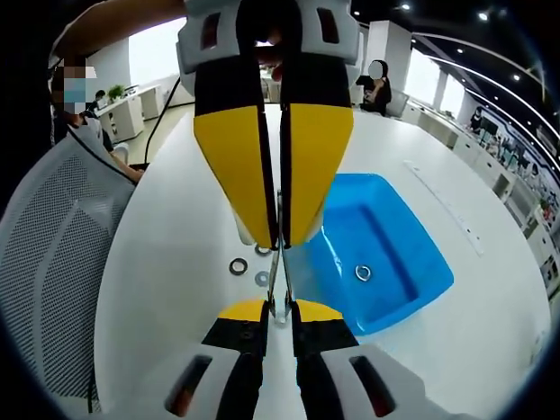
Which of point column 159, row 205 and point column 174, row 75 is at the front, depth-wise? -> Point column 159, row 205
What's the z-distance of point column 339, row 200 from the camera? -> 9.3 inches
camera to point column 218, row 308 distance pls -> 5.7 inches
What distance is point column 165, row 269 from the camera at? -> 6.6 inches
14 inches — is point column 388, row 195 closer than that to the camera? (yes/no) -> Yes
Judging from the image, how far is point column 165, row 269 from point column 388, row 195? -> 10.7 inches
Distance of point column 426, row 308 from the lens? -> 5.6 inches
